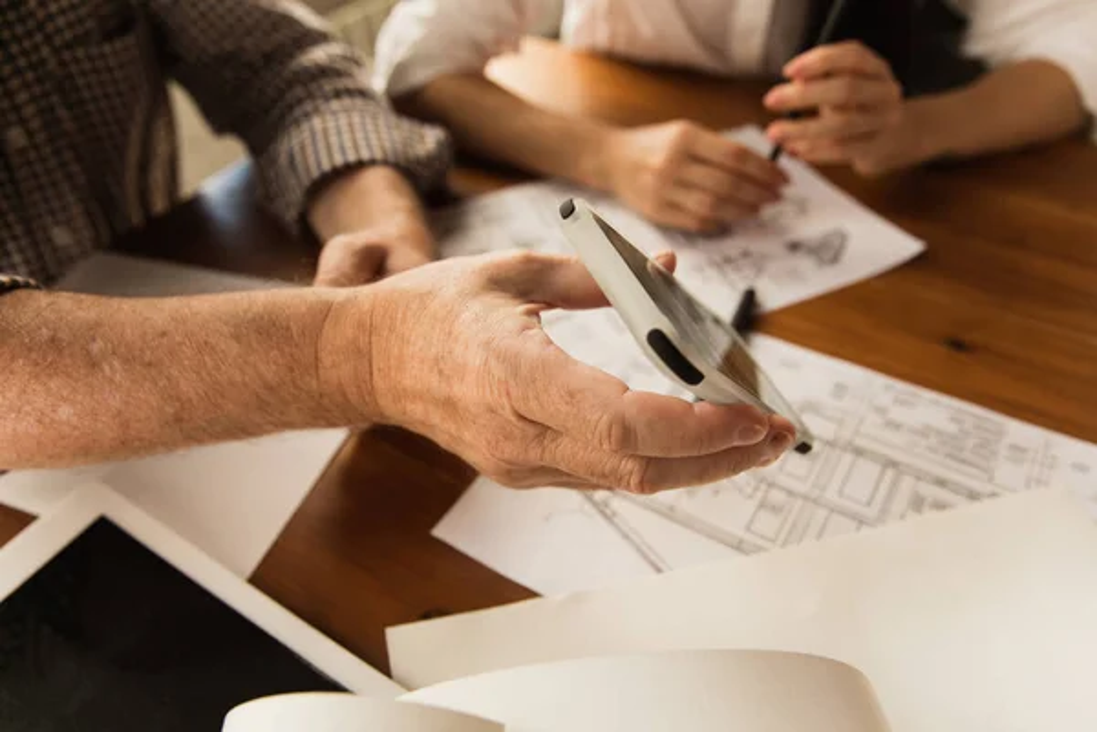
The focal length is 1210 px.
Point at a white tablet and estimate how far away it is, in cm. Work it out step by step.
Position in the image: (673, 321)
Edges: (560, 211), (809, 451)
Size in the image = √((809 − 560)² + (451 − 211)²) = 346 px
Physical size ≈ 12.1 cm
Distance = focal length × physical size ÷ size in the image = 1210 × 12.1 ÷ 346 = 42.3 cm
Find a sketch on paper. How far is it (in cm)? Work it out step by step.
Position in the image: (708, 264)
Edges: (434, 220), (920, 249)
Size in the image = √((920 − 434)² + (249 − 220)²) = 487 px
Physical size ≈ 27.8 cm
Distance = focal length × physical size ÷ size in the image = 1210 × 27.8 ÷ 487 = 69.1 cm
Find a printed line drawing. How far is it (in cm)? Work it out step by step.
Position in the image: (781, 500)
Edges: (441, 527), (1088, 445)
Size in the image = √((1088 − 441)² + (527 − 445)²) = 652 px
Physical size ≈ 29.6 cm
Distance = focal length × physical size ÷ size in the image = 1210 × 29.6 ÷ 652 = 54.9 cm
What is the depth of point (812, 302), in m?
0.640
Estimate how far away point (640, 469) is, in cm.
45.5
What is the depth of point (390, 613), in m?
0.510
